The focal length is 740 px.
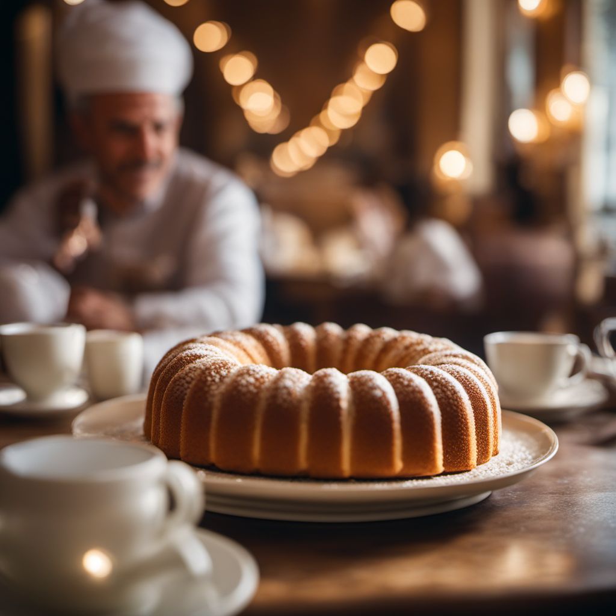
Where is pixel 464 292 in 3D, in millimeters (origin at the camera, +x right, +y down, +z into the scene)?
(911, -89, 4316)

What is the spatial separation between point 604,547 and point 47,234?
2.20 metres

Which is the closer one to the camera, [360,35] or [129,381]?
[129,381]

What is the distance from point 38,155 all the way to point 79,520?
6252 millimetres

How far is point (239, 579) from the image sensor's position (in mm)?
517

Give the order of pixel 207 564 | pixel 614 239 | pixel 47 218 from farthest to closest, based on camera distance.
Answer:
pixel 614 239, pixel 47 218, pixel 207 564

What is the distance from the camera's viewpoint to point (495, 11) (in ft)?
23.6

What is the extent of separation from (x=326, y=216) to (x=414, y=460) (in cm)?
854

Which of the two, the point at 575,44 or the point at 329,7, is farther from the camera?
the point at 329,7

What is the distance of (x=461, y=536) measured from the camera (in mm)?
664

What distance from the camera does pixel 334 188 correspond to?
9.30 m

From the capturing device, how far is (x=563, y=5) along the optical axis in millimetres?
5629

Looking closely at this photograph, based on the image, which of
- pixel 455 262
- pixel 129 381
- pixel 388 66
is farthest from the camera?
pixel 388 66

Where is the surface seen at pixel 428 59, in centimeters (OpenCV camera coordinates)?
(141, -290, 867)

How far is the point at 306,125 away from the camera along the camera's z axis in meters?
9.61

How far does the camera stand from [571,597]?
55 centimetres

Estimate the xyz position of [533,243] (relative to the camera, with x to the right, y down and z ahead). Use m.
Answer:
(1.11, -0.31, 3.64)

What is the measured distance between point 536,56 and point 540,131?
1.17 metres

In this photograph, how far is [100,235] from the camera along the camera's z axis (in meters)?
2.36

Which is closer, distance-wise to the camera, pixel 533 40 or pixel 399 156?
pixel 533 40

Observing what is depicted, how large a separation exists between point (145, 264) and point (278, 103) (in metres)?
7.56

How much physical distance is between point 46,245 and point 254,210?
729mm

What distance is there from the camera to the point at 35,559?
1.61ft
